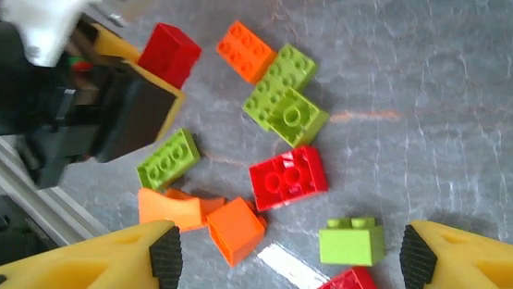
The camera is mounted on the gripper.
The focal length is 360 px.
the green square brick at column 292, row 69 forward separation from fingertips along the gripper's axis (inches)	7.5
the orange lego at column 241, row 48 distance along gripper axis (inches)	8.4
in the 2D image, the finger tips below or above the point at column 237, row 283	above
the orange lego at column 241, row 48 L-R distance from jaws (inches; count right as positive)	-1.5
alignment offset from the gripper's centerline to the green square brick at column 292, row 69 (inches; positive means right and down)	0.1, 1.0
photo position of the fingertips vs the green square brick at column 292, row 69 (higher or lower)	lower
